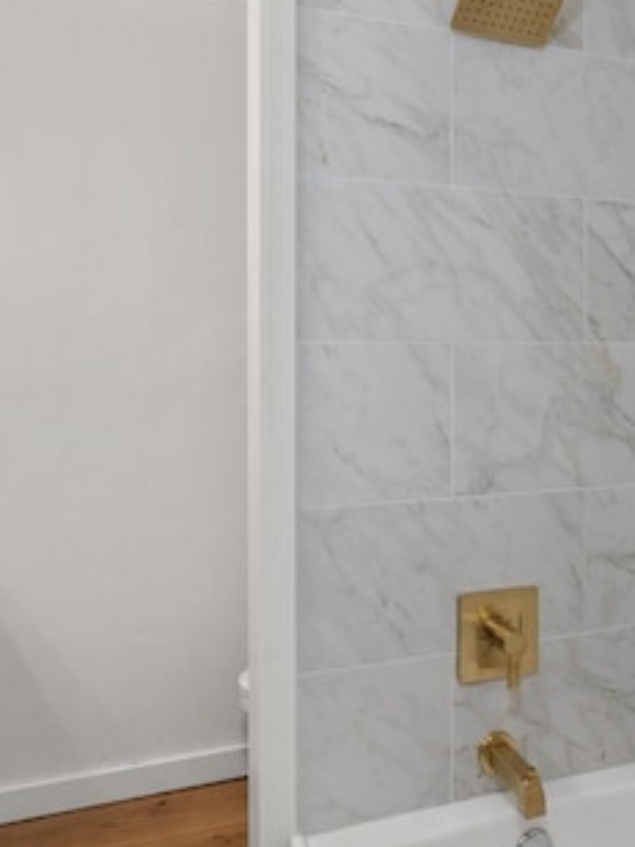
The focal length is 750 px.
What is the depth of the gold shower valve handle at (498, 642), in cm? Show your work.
Edges: (510, 586), (511, 686)
Actual size ~ 17.2 cm
Size in the image = sqrt((511 - 510)**2 + (686 - 586)**2) = 100 px
Distance from the camera = focal length * actual size / size in the image = 750 * 17.2 / 100 = 129.0 cm
